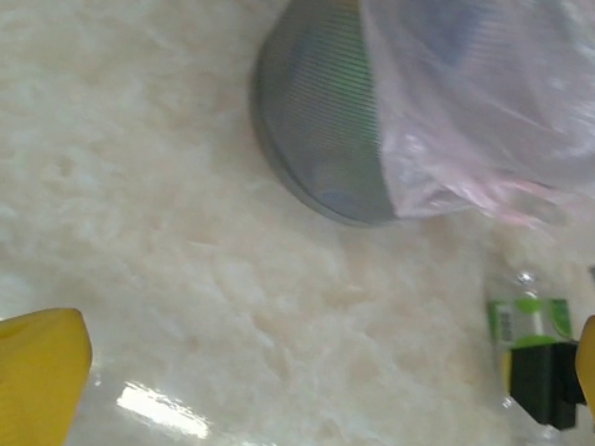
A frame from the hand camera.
Where is the bin at (315, 103) left-right relative to the gripper fingers, and how far?

That's 0.012 m to the left.

How far does the arm still need to advance before the fingertips are even with the bin at (315, 103)?

0.232 m more.

